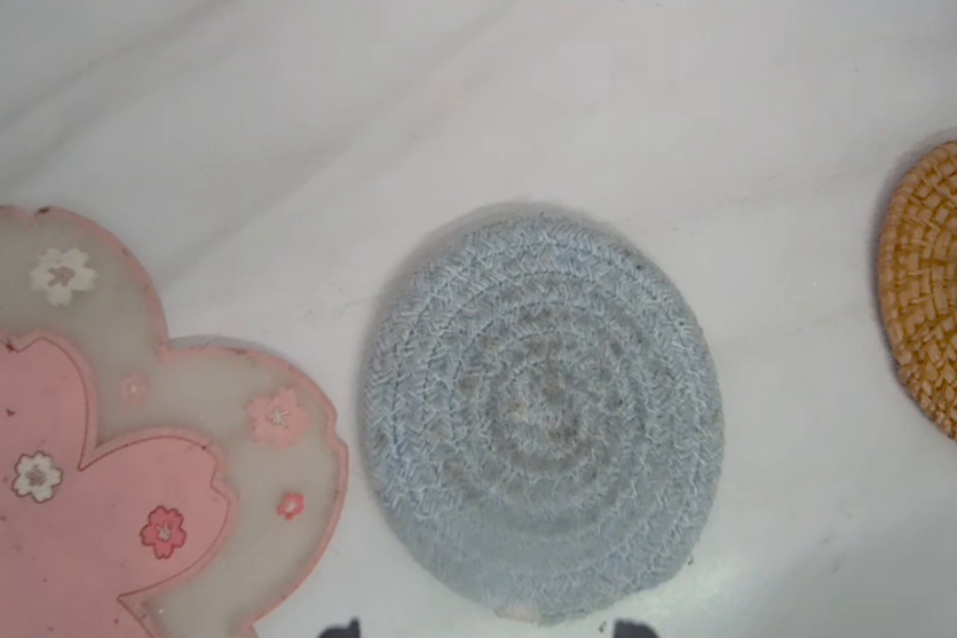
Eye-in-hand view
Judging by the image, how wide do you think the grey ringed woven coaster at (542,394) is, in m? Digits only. 0.105
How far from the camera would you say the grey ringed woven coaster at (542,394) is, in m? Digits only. 0.217
